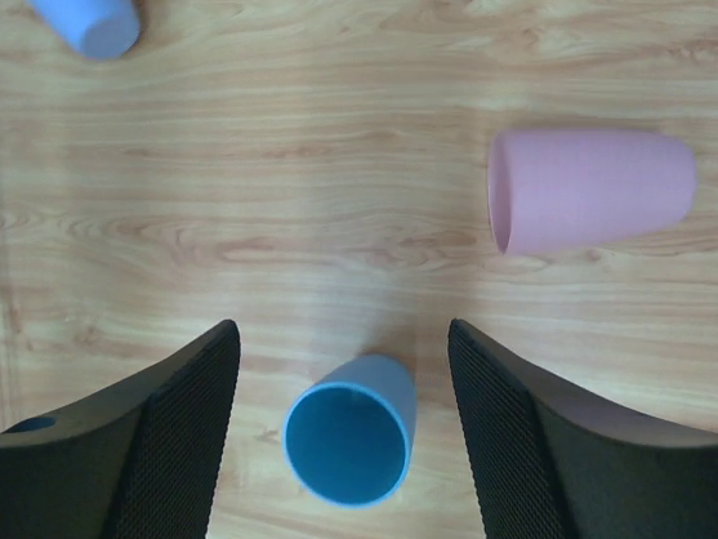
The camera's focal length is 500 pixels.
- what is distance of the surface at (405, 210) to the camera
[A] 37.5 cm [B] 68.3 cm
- A
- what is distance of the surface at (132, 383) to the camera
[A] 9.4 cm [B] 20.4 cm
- A
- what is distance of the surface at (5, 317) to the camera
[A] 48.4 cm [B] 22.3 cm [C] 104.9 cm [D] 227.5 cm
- A
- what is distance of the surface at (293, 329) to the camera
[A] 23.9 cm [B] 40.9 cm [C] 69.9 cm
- B
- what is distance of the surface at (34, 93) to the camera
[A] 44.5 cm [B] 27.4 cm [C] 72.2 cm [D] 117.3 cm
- A
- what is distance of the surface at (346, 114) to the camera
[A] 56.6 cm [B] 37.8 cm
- B
